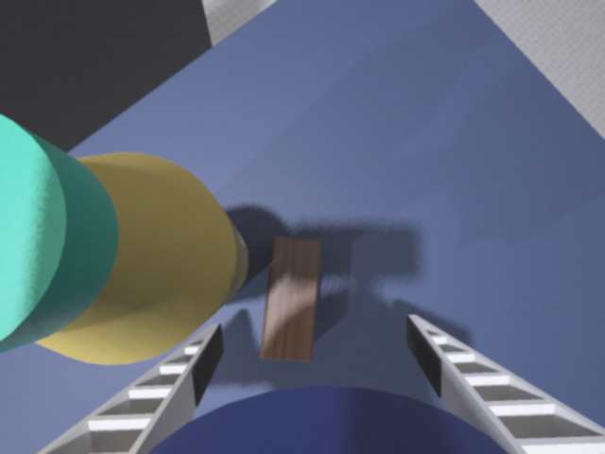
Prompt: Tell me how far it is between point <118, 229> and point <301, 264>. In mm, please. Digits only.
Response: 133

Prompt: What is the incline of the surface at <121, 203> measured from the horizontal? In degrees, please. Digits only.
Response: 66

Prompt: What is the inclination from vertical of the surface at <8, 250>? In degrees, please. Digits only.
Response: 90

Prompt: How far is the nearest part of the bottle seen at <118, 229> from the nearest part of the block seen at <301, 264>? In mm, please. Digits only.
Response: 13

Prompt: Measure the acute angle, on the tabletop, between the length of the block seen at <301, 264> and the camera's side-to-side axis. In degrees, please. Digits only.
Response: 85

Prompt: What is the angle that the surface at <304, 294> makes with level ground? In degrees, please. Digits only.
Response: 0

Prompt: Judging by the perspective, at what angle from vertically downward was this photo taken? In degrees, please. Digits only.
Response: 10

